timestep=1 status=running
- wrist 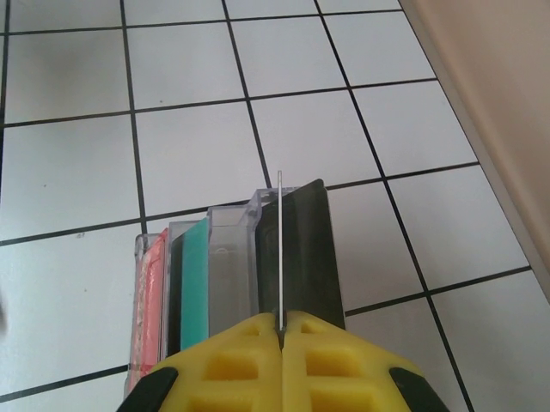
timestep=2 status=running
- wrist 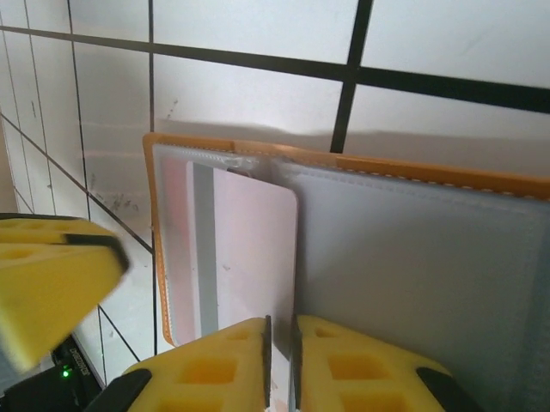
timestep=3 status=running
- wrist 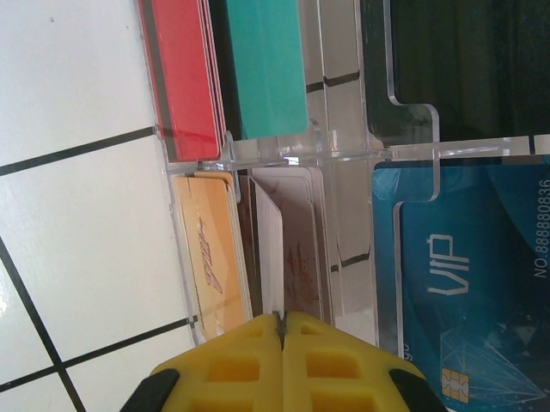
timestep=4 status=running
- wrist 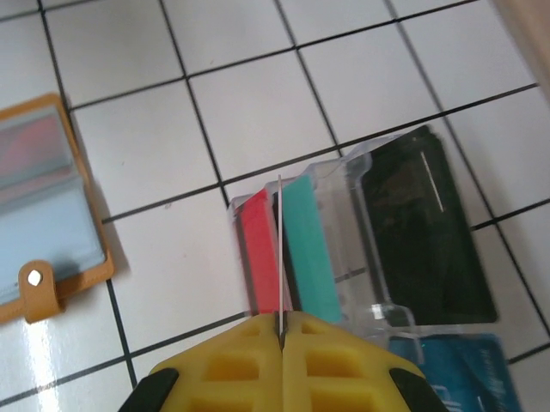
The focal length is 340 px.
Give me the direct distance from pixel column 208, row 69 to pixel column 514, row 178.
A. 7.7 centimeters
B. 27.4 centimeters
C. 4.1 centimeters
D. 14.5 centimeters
B
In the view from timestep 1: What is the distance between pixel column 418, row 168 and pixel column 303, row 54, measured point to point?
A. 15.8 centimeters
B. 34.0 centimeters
A
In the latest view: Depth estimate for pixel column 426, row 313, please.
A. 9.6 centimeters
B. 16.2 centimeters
B
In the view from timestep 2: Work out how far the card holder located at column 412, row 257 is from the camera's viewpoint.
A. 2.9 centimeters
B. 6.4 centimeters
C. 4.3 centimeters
B
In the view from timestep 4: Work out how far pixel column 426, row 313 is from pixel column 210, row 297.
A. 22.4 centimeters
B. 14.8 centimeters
B
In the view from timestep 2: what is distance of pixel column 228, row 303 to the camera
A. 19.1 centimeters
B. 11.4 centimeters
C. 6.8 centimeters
B
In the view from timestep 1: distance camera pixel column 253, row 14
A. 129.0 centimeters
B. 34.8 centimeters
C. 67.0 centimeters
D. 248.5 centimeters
B
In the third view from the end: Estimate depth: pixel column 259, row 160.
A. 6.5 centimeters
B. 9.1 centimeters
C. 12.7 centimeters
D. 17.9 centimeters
B
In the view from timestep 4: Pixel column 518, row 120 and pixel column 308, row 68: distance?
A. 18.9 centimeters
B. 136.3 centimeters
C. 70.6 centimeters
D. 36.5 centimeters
A
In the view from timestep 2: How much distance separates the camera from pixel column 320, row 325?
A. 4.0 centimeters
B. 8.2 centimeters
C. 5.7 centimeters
B
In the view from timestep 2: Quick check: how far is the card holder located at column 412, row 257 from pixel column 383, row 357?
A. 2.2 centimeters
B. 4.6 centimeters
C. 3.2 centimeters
A
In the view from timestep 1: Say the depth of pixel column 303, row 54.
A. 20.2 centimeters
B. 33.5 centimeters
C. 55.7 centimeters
B
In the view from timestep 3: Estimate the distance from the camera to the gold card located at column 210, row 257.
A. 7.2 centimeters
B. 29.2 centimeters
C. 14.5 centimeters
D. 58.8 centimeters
C
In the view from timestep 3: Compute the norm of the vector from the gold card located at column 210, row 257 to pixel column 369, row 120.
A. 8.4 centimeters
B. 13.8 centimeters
A
